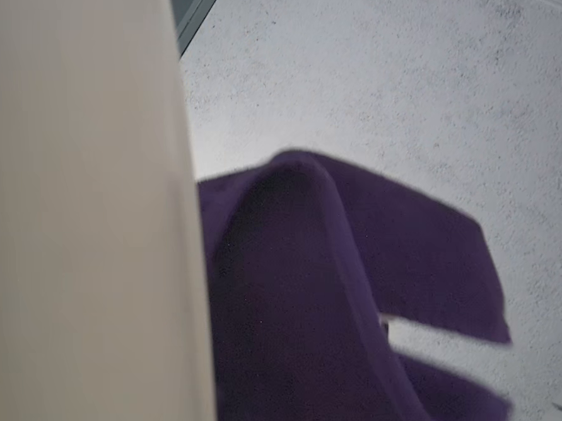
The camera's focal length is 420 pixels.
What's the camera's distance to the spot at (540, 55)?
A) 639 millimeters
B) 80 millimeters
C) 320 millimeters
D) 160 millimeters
A
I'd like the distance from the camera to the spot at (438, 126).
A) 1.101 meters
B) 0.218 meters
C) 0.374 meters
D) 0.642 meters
D
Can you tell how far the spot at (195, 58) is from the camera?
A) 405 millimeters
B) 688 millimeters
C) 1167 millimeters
B
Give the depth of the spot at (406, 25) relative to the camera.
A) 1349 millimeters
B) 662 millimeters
B
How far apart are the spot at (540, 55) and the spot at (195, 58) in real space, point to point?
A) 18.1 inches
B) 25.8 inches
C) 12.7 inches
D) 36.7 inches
A
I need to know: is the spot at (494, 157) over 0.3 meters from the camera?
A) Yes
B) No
A
